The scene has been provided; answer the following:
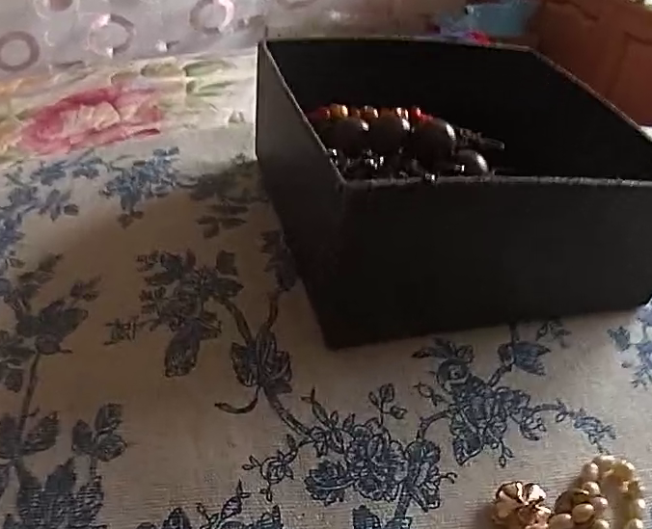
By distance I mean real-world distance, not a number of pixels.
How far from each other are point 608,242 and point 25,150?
3.261 feet

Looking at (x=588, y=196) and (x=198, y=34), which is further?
(x=198, y=34)

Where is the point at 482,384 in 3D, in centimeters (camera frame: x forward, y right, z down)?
(16.8, 4.6, 3.5)

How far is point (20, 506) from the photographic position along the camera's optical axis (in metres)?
0.129

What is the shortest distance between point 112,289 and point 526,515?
14.9 centimetres

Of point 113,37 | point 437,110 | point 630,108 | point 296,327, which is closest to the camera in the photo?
point 296,327

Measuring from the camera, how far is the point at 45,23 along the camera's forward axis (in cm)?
168.7

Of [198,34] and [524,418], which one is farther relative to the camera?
[198,34]

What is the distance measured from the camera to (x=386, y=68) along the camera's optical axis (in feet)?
0.826

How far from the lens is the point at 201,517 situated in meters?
0.130

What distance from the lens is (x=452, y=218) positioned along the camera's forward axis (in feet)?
0.505

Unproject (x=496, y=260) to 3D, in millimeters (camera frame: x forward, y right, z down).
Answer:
(168, 49, -2)

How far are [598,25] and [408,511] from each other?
179.5 centimetres

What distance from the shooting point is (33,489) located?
13.3cm

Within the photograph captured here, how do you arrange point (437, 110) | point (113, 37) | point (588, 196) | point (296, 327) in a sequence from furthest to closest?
1. point (113, 37)
2. point (437, 110)
3. point (296, 327)
4. point (588, 196)

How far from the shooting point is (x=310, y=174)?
17.0cm

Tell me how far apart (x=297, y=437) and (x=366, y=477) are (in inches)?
0.84

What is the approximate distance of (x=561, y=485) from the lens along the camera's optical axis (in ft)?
0.463

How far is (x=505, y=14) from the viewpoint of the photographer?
1.722 meters

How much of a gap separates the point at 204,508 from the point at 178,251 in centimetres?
10.5

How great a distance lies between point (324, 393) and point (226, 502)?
4.3 cm

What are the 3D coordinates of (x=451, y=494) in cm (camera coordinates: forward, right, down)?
(13.8, 3.1, 5.7)

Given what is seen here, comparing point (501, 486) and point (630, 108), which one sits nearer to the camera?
point (501, 486)
